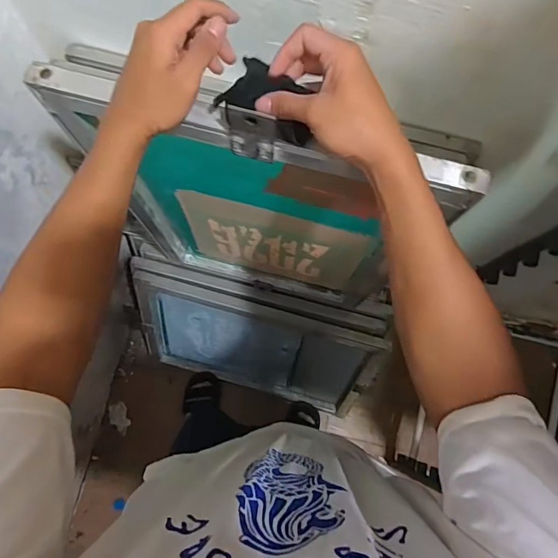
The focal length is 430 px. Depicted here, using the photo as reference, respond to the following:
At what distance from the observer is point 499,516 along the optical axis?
10.64 inches

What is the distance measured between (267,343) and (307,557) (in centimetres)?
96.4

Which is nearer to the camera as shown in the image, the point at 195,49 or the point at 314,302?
the point at 195,49

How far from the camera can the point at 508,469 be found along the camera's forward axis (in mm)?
287

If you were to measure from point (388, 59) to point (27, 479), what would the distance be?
0.60 meters

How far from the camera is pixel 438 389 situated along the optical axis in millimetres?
362

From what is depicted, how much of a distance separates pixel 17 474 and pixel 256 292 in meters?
0.82

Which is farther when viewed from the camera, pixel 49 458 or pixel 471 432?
pixel 471 432

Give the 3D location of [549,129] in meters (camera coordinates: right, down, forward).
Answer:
(0.384, -0.212, 0.609)

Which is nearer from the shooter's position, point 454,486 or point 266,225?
point 454,486

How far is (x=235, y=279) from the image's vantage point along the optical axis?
1.05 metres

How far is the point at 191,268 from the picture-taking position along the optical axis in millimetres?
1053

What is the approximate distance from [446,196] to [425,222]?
12.0 centimetres

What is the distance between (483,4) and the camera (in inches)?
18.42

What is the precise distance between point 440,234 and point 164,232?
2.066ft

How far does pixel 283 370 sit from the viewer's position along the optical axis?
1329mm

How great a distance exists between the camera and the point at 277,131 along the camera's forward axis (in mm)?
399

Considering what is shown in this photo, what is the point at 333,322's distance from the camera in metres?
1.08

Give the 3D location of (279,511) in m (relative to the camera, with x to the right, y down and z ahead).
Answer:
(0.001, 0.187, 0.346)

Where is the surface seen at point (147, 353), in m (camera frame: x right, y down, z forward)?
(-0.445, 0.252, 1.452)

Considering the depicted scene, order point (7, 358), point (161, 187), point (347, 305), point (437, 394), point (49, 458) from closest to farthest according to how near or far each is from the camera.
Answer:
1. point (49, 458)
2. point (7, 358)
3. point (437, 394)
4. point (161, 187)
5. point (347, 305)

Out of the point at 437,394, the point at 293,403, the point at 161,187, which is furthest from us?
the point at 293,403

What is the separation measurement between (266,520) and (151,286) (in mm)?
863
